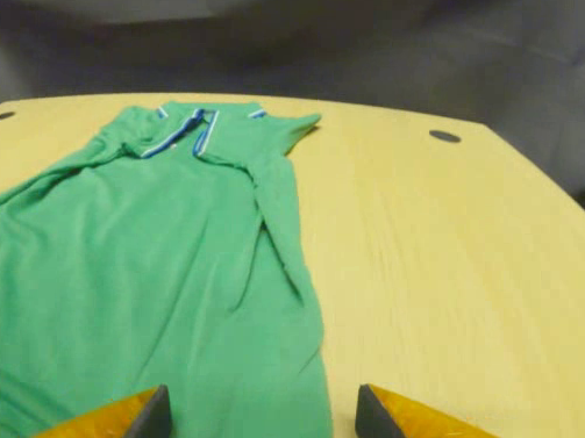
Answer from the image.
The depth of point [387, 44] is 0.618 metres.
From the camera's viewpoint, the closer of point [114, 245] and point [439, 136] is point [114, 245].
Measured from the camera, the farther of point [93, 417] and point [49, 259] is point [49, 259].
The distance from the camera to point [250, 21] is 0.623 metres.
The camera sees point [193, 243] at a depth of 0.264 metres.
